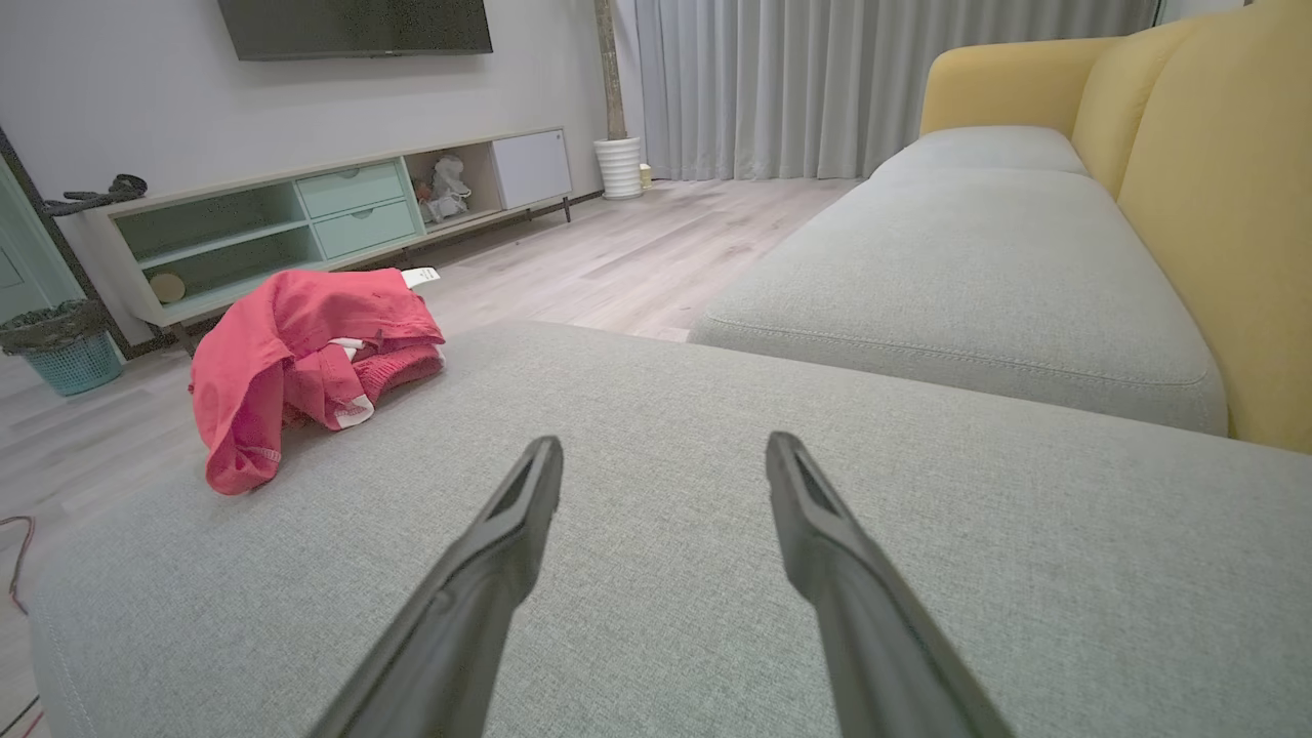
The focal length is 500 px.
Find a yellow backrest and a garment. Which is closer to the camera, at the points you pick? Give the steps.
Yellow backrest: at (1208, 206), depth ≈ 61.4 cm
Garment: at (303, 360), depth ≈ 40.5 cm
Depths: 40.5 < 61.4
Answer: garment
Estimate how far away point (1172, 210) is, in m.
0.747
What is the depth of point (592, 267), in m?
2.112
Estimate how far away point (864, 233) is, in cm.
78.8
